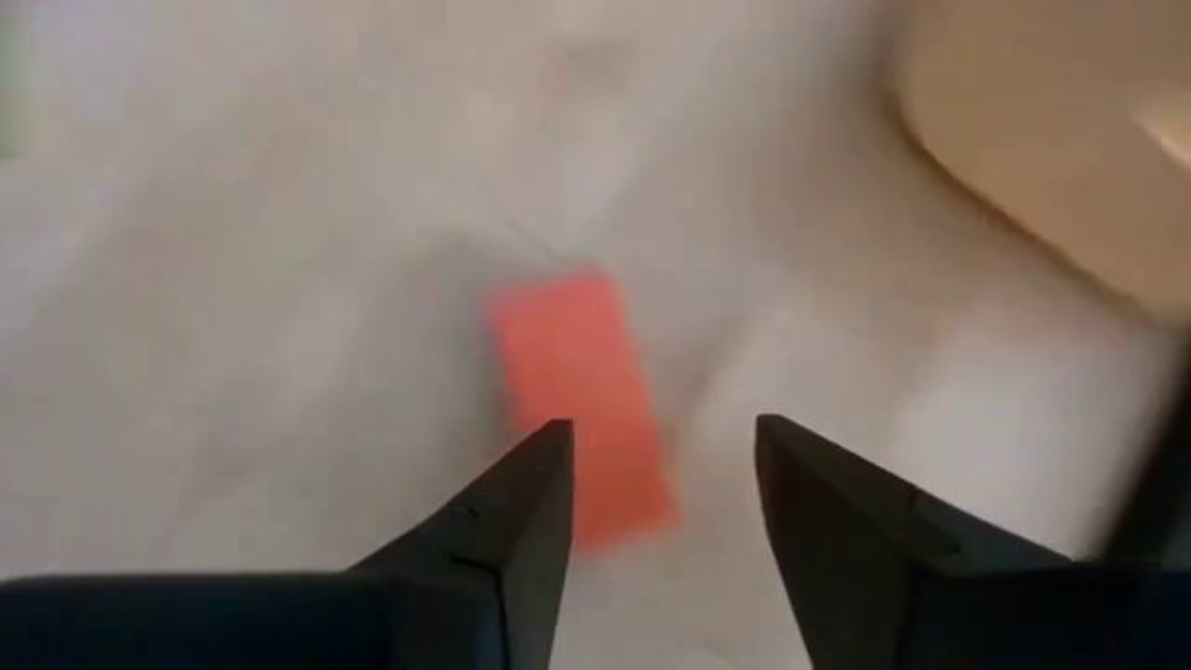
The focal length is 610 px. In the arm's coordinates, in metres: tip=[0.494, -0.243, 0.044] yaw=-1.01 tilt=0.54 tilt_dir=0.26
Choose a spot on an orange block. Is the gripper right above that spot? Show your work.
Orange block: pixel (572, 373)
Where the gripper would land: (625, 437)
Error right in the image ≈ -0.012 m
Error up in the image ≈ 0.013 m
Image right, in the arm's axes = (cos(yaw), sin(yaw)) = (cos(-1.01), sin(-1.01)) = (0.532, -0.847)
Image up, in the arm's axes = (-sin(yaw), cos(yaw)) = (0.847, 0.532)
Move = error right · image right + error up · image up = -0.012 · (0.532, -0.847) + 0.013 · (0.847, 0.532) = (0.005, 0.017) m
Target = tip + move = (0.494, -0.243) + (0.005, 0.017) = (0.499, -0.226) m
Distance to move = √(0.005² + 0.017²) = 0.018 m
Lined up (within 0.02 m)? 0.018 < 0.02, so yes
